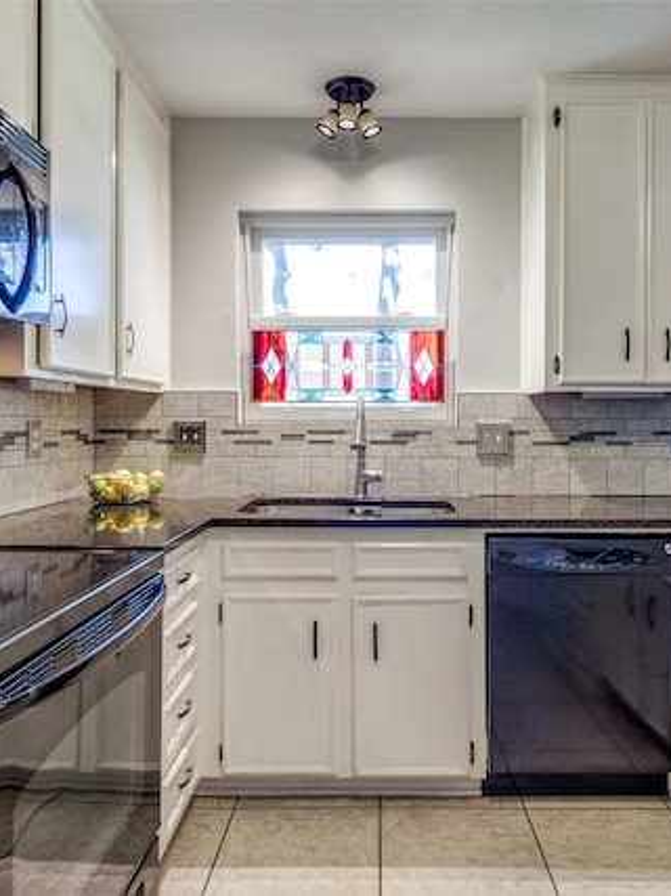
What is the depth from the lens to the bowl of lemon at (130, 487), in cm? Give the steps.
Opposite edges: (87, 487), (162, 487)
Real size across the view ≈ 25.9 cm
Apparent size = 162 - 87 = 75 px
Focal length ≈ 710 px
Distance = focal length × real size / apparent size = 710 × 25.9 / 75 = 245.2 cm
